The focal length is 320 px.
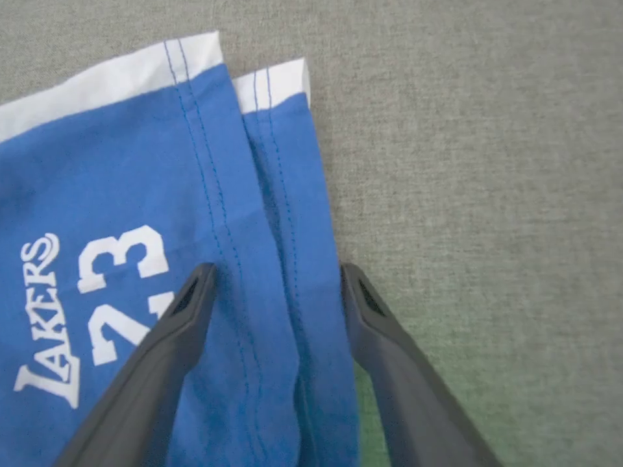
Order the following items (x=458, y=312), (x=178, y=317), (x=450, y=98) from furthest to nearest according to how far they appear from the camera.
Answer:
(x=450, y=98) > (x=458, y=312) > (x=178, y=317)

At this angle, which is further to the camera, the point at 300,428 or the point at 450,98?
the point at 450,98

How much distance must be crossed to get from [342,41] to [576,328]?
0.425 ft

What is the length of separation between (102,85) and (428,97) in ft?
0.38

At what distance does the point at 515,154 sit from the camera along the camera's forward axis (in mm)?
115

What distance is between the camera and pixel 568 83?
0.404 ft

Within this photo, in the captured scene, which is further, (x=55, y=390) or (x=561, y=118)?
(x=561, y=118)

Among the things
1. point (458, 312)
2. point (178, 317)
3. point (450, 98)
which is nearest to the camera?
point (178, 317)

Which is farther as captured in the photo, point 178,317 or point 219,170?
point 219,170

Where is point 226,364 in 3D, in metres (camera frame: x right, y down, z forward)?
(-0.025, 0.039, 0.091)

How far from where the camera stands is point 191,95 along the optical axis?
0.355 feet

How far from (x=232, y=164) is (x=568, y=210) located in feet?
0.36

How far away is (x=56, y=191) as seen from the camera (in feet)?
0.34

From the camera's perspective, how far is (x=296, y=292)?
0.316ft

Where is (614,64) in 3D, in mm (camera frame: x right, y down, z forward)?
(116, -65, 127)

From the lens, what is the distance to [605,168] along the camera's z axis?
4.45 inches

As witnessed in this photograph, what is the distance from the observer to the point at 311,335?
93 mm

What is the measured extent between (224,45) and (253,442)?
0.15 m

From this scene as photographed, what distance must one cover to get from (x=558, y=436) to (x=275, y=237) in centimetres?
10.0

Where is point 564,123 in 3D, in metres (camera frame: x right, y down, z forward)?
(0.089, -0.039, 0.118)

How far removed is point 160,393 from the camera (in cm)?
6.2

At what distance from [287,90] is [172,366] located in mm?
91

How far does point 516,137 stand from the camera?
117 mm
